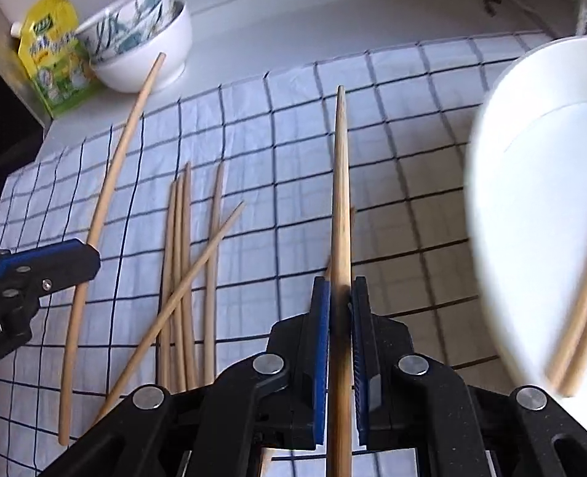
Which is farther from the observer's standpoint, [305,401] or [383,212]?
[383,212]

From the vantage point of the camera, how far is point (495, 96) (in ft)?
0.55

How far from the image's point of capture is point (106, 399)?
9.38 inches

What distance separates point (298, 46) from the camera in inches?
15.06

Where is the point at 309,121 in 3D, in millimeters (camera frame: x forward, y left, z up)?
(309, -12, 98)

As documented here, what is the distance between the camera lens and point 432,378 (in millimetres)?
74

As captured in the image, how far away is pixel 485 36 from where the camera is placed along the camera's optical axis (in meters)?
0.27

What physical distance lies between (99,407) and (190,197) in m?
0.19

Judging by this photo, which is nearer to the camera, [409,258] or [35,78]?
[409,258]

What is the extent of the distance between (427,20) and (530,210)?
278 millimetres

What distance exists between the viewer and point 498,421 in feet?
0.21

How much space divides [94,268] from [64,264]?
2.0cm

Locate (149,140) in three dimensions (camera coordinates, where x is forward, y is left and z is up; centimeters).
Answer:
(35.4, 14.8, 9.6)

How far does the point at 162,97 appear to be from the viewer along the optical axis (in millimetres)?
410

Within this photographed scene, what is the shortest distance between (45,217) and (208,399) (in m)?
0.40

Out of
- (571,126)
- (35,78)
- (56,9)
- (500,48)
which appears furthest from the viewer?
(35,78)

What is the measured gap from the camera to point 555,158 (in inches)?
7.88
